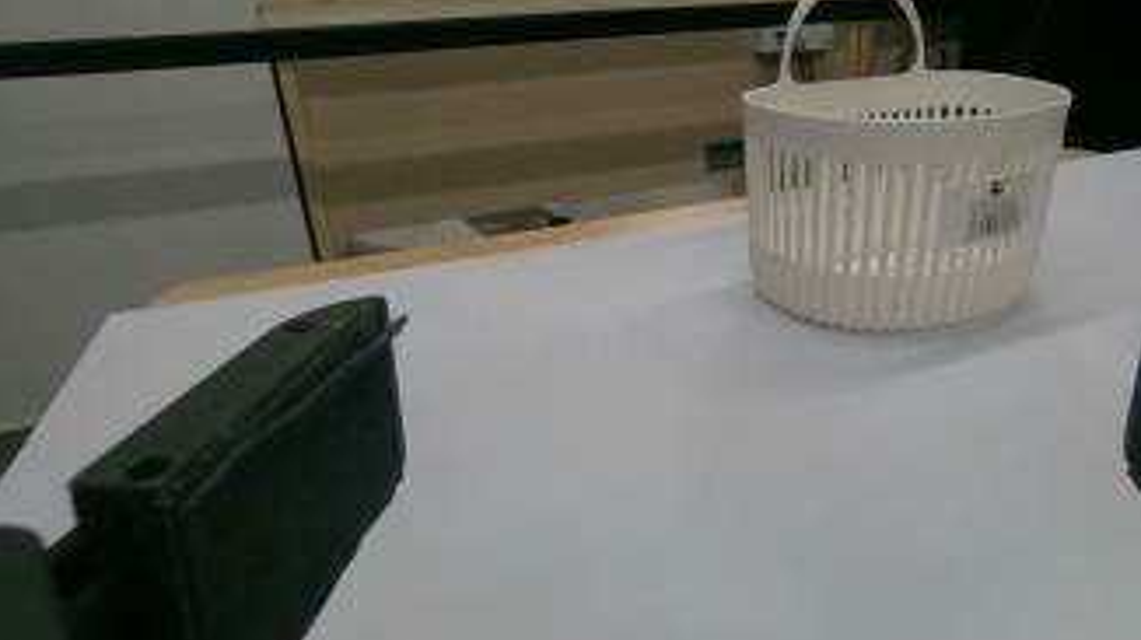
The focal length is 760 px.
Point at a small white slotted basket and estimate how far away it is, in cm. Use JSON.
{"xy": [897, 162], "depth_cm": 31.5}
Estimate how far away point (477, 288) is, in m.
0.42
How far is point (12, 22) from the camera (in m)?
1.11
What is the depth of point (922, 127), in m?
0.31
